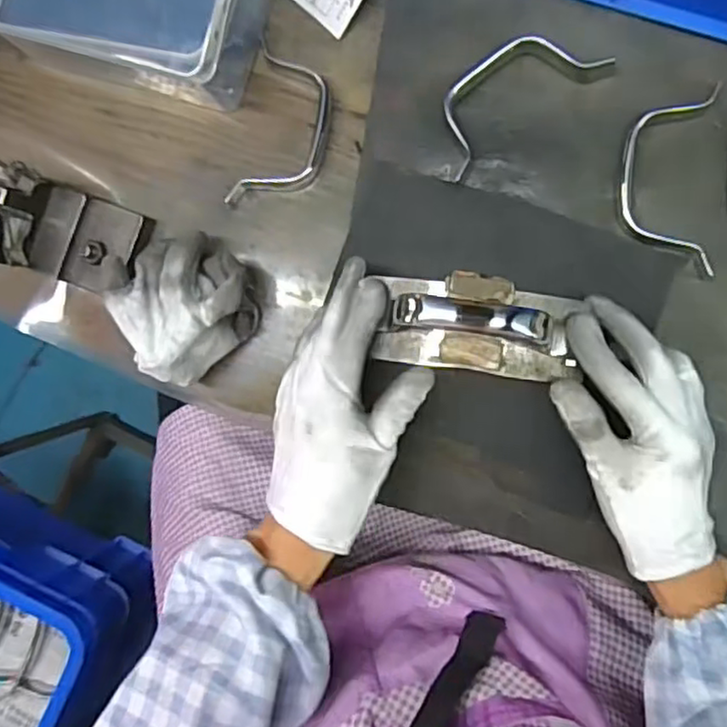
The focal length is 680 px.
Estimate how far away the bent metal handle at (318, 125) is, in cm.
46.5
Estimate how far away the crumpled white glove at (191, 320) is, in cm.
44.8
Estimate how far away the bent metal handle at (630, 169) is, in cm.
43.1
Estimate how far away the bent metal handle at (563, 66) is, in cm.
44.6
